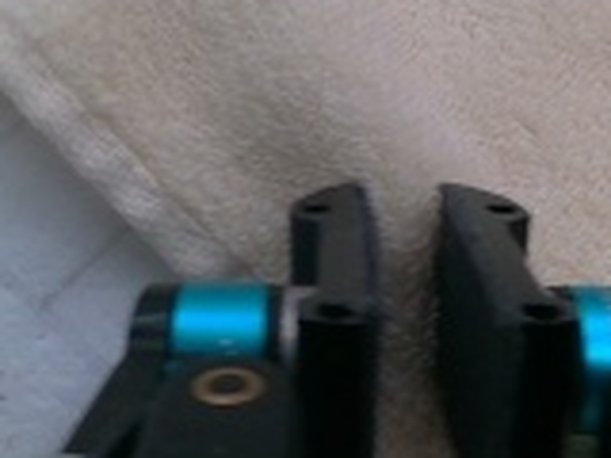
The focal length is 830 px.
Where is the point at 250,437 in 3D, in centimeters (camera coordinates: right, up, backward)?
(-0.4, -1.6, -6.4)

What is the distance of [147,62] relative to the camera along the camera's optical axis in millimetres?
102

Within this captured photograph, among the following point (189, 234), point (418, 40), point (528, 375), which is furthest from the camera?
point (418, 40)

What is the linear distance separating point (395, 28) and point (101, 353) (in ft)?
0.20

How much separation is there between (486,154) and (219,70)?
0.04 meters

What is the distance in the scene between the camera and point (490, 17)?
12.4cm

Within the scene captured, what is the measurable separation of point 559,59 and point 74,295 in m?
0.08

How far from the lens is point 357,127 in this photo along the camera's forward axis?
10.2 centimetres

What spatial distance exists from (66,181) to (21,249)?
1.4 cm

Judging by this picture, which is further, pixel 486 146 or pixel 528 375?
pixel 486 146

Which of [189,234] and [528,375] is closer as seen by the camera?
[528,375]

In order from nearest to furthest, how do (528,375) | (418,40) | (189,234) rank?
(528,375) < (189,234) < (418,40)

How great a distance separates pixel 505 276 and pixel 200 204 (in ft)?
0.12

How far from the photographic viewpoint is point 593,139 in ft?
0.37

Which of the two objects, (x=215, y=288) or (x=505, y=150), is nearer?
(x=215, y=288)

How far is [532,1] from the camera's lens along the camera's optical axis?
0.13 metres

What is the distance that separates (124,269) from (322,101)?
32 millimetres

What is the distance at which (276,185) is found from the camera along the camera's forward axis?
10.0 cm

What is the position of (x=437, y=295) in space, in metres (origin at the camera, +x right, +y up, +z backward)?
(0.016, -0.008, -0.098)

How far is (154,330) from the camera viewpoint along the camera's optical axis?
0.08m

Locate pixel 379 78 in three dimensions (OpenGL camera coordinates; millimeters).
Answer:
(10, 20, -108)

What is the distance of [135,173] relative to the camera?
0.10 meters

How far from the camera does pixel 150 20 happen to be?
0.10m
